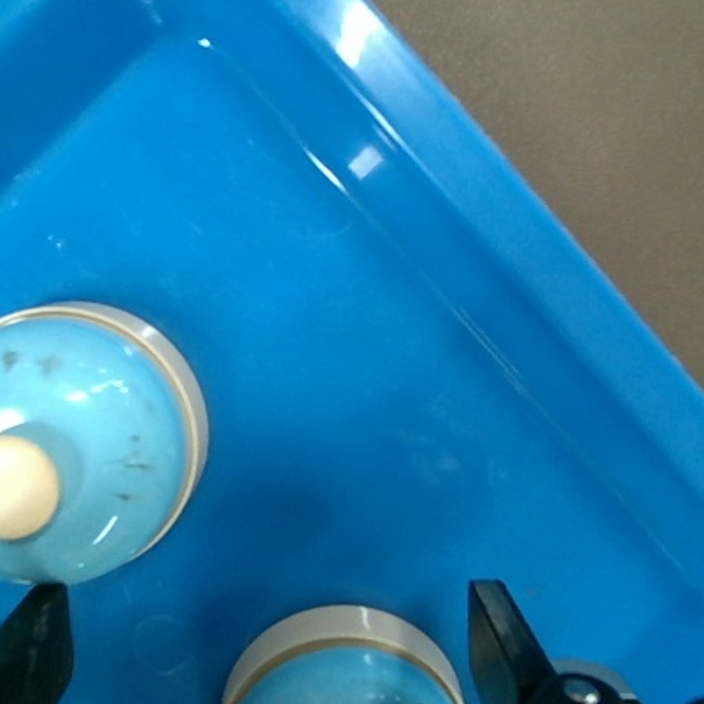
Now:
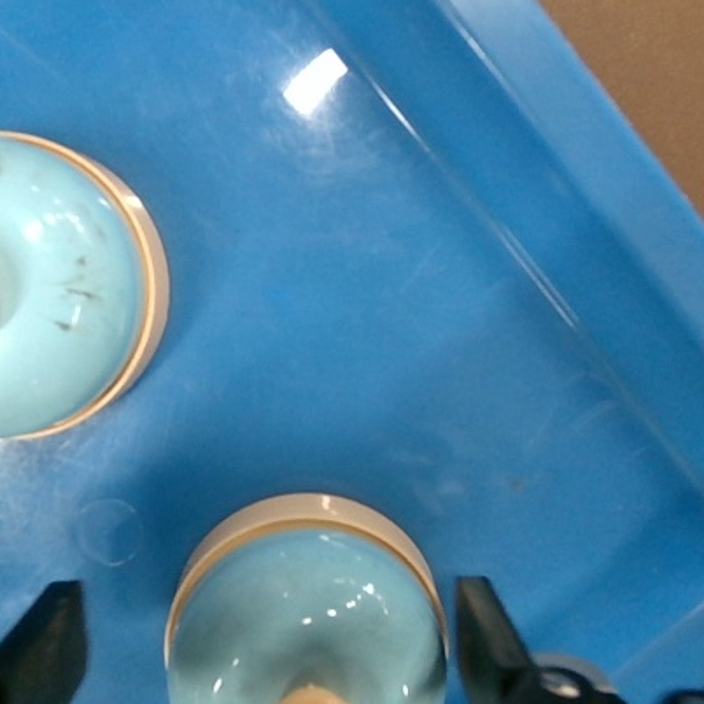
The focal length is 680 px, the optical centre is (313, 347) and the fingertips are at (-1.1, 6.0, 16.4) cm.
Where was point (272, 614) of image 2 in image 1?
out of view
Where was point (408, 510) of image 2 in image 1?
[437, 617]
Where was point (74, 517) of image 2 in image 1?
[130, 632]
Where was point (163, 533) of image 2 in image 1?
[209, 644]
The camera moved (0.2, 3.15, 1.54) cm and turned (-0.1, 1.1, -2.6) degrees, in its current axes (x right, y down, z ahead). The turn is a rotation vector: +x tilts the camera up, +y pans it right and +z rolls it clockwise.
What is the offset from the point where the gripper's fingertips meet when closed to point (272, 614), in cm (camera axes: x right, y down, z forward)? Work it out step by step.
In image 1: out of view, so can't triangulate
Estimated depth ≈ 12.9 cm
Right of the camera = (x − centre x) × depth ÷ focal length = (272 − 313) × 12.9 ÷ 680 = -0.8 cm
Down from the camera = (y − centre y) × depth ÷ focal length = (614 − 347) × 12.9 ÷ 680 = 5.1 cm
Offset = (right, down, depth) − fingertips = (-0.8, 5.1, 12.9) − (-1.1, 6.0, 16.4) = (0.3, -0.9, -3.5) cm
Would closing now pinch that exact spot? maybe
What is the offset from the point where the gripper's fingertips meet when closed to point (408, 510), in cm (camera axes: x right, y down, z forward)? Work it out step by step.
In image 1: (437, 617)
Lens distortion: small
With the camera's turn undone = (437, 617) rotated by (0.1, -1.1, 2.6) degrees = (411, 620)
Shift in y = 620 − 510 = 110 px
Pixels from centre = 620 − 347 = 273 px
Depth = (focal length × move down − pixels from centre × move ahead) ÷ shift = (680 × 3.15 − 273 × 1.54) ÷ 110 = (2142 − 420.42) ÷ 110 = 1721.58 ÷ 110 = 15.7 cm
Right of the camera = (x − centre x) × depth ÷ focal length = (408 − 313) × 15.7 ÷ 680 = 2.2 cm
Down from the camera = (y − centre y) × depth ÷ focal length = (510 − 347) × 15.7 ÷ 680 = 3.8 cm
Offset = (right, down, depth) − fingertips = (2.2, 3.8, 15.7) − (-1.1, 6.0, 16.4) = (3.3, -2.2, -0.7) cm
Would closing now pinch that exact spot? no
